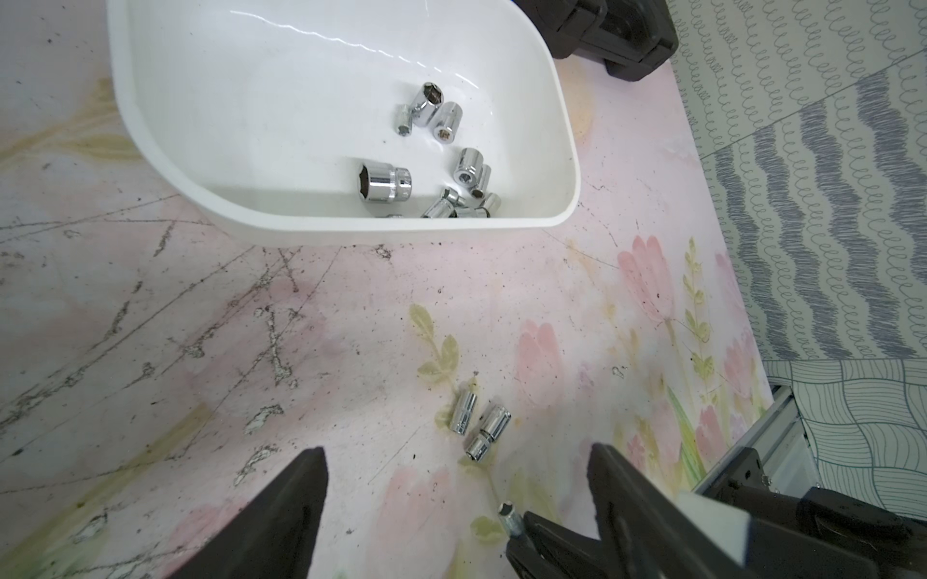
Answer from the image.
Prompt: aim check on the stubby socket at (384, 179), tolerance 1 inch
Yes or no?
Response: no

Prompt: aim check on the small socket at (468, 170), tolerance 1.2 inches
Yes or no?
Response: no

Prompt: How far ahead along the tool axis is the stubby socket at (384, 179) from the TCP, in inches?
Response: 6.0 inches

Prompt: Looking down the gripper's axis, how far ahead of the tips is the small socket at (468, 170), in inches?
Response: 7.7 inches

